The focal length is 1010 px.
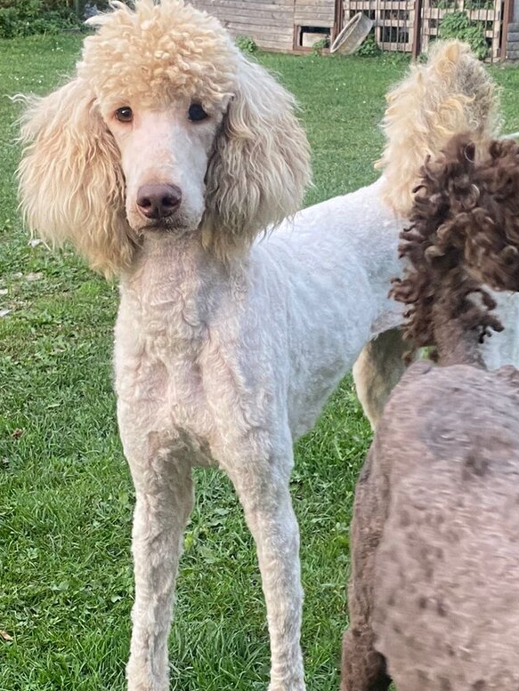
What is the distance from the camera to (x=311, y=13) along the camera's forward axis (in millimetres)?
20004

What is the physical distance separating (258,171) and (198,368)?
20.9 inches

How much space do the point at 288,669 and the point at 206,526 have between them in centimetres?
124

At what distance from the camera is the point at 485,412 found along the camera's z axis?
199 centimetres

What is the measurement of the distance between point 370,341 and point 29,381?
6.97ft

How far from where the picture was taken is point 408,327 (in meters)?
2.43

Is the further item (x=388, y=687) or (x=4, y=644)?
(x=4, y=644)

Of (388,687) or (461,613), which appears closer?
(461,613)

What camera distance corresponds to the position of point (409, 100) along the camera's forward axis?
347cm

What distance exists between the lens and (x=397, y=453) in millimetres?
1998

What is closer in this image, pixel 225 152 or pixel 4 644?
pixel 225 152

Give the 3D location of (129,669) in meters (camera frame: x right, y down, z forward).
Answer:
(-0.37, 0.93, 2.84)

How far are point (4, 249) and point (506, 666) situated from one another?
609cm

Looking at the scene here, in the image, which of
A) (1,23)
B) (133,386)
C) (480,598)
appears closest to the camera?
(480,598)

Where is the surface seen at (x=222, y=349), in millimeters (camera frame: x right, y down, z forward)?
(-94, 12, 2541)

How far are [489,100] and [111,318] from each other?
117 inches

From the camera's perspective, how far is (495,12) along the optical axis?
1741cm

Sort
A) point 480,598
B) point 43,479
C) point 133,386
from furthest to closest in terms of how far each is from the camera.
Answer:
point 43,479, point 133,386, point 480,598

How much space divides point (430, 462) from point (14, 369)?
142 inches

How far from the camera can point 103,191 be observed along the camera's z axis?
2561 mm

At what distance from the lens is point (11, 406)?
4.74m

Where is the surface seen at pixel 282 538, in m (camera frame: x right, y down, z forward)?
(0.06, 0.50, 2.62)

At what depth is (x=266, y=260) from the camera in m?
2.87
